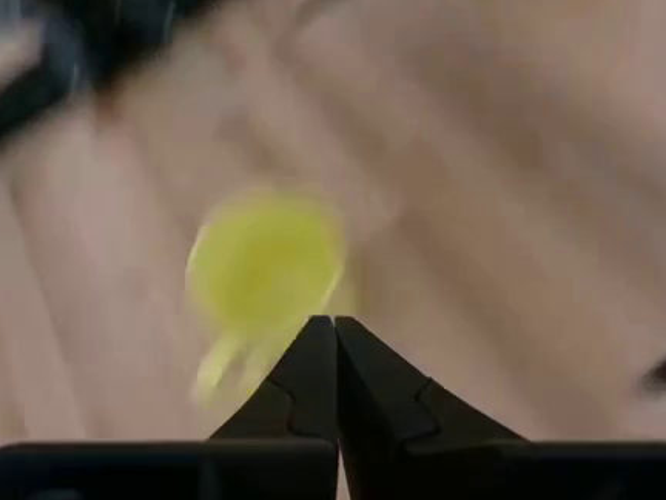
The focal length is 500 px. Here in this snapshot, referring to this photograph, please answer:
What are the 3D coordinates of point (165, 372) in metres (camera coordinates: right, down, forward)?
(-0.120, 0.087, 0.347)

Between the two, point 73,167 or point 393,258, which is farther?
point 73,167

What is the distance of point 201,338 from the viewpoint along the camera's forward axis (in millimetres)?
353

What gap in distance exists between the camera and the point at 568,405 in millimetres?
299

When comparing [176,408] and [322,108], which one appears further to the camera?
[322,108]

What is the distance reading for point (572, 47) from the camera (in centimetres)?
40.1

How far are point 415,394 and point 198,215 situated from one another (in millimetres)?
351

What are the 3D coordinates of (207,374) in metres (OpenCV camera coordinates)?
(-0.067, 0.065, 0.259)

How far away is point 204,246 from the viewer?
279mm

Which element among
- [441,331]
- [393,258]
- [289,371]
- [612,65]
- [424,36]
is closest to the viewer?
[289,371]

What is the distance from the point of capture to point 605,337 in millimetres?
311

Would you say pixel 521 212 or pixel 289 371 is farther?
pixel 521 212

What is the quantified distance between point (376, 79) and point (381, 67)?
1.3 cm

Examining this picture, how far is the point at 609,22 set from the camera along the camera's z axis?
1.326 feet

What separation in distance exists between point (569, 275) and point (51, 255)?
15.64 inches

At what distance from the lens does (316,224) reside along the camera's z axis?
28.1 cm

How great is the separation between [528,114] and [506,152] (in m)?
0.04

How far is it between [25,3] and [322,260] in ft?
1.22

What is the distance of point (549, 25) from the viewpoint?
41.3 cm

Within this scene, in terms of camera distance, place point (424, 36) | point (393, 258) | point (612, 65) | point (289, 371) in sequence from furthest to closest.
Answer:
1. point (424, 36)
2. point (612, 65)
3. point (393, 258)
4. point (289, 371)

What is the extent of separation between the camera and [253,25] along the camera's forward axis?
47.5 centimetres

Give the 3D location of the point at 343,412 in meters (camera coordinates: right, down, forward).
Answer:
(0.002, 0.028, 0.088)

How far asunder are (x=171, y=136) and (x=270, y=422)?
1.368 feet
